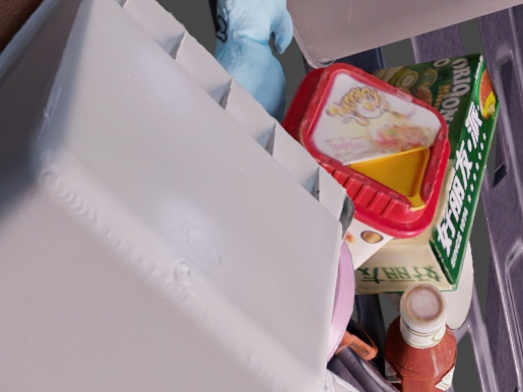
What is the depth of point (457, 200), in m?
0.776
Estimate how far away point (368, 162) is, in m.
0.607
